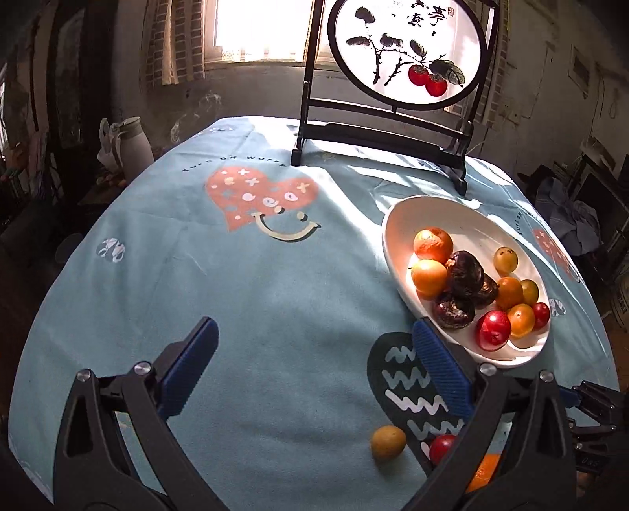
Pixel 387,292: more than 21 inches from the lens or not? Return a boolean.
false

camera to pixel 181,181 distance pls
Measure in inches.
approximately 12.0 inches

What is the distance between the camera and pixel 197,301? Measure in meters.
approximately 0.194 meters

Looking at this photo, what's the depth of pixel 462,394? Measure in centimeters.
approximately 6.0 centimeters

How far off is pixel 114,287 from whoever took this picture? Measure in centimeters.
approximately 18.1 centimeters

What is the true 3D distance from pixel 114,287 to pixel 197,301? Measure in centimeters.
approximately 10.1 centimeters

